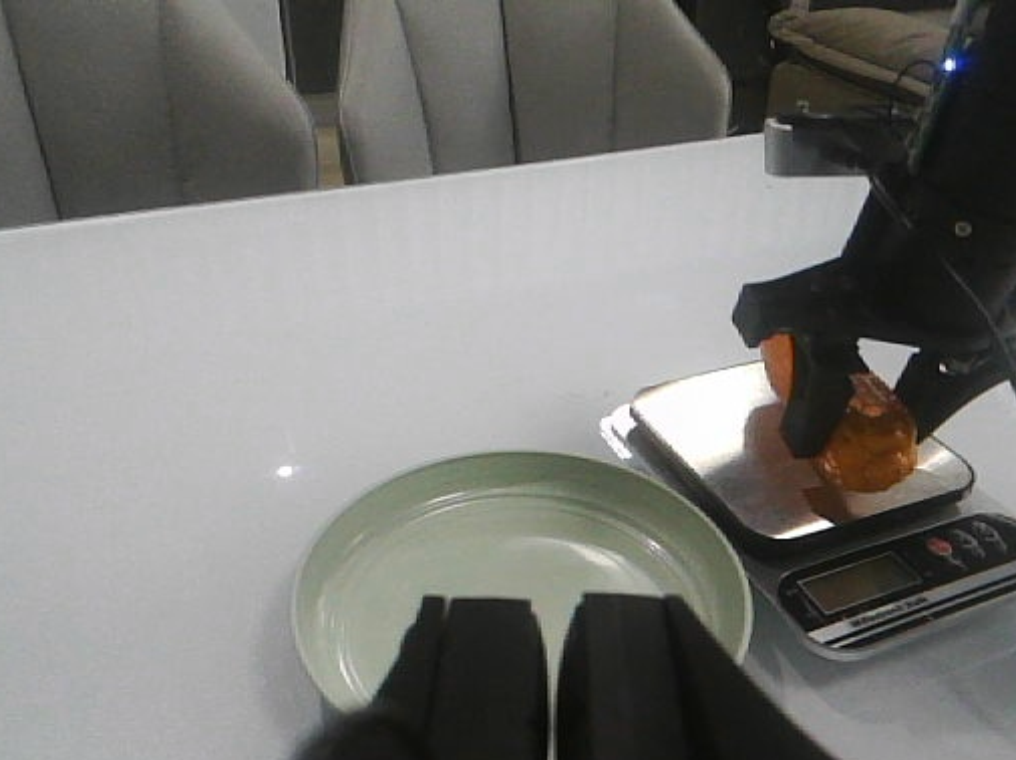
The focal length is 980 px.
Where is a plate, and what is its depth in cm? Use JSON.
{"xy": [542, 527], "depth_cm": 49.5}
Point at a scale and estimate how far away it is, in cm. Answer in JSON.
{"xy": [864, 567], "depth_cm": 45.4}
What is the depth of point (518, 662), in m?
0.098
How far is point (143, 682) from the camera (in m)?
0.418
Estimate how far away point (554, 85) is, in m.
1.215
